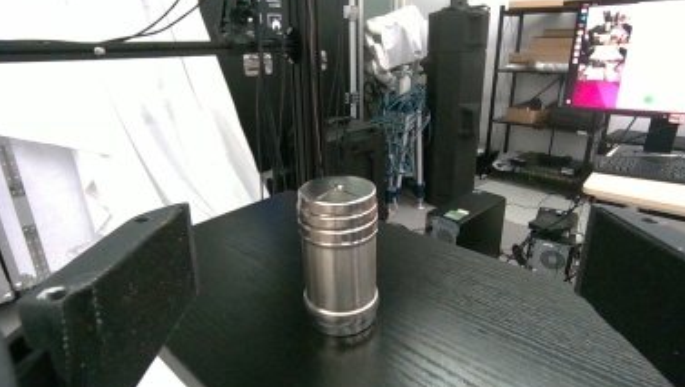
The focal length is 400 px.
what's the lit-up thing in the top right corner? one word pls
Monitor
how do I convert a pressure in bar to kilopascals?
Multiply the value in bar by 100 to get kilopascals.
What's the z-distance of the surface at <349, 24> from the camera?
About 2.40 meters.
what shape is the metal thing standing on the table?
Upright cylinder
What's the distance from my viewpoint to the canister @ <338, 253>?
About 0.19 meters.
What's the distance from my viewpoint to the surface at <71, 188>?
About 1.59 meters.
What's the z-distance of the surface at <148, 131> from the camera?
About 1.69 meters.
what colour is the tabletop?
The tabletop is black.
